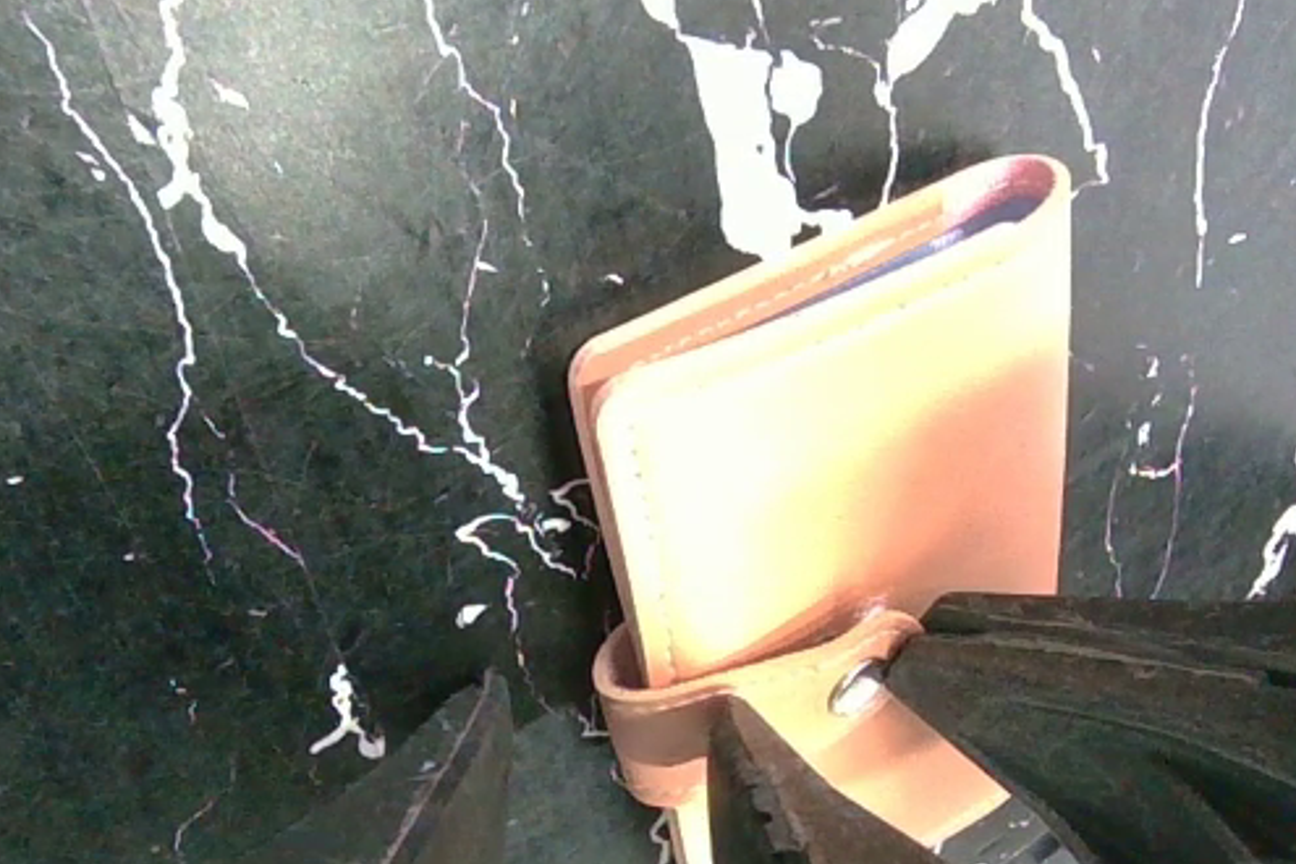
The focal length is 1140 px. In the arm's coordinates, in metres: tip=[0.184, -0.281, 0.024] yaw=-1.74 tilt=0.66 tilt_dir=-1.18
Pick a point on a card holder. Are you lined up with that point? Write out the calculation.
Card holder: pixel (820, 409)
Where the gripper would land, going straight down: (600, 711)
Gap right in the picture: about 0.026 m
Gap up in the picture: about 0.039 m
Picture right, in the arm's axes = (cos(yaw), sin(yaw)) = (cos(-1.74), sin(-1.74)) = (-0.168, -0.986)
Picture up, in the arm's axes = (-sin(yaw), cos(yaw)) = (0.986, -0.168)
Move = gap right * picture right + gap up * picture up = 0.026 * (-0.168, -0.986) + 0.039 * (0.986, -0.168) = (0.034, -0.032) m
Target = tip + move = (0.184, -0.281) + (0.034, -0.032) = (0.218, -0.313) m
Length of the move = sqrt(0.034^2 + (-0.032)^2) = 0.047 m
Lined up (within 0.02 m)? 0.047 >= 0.02, so no
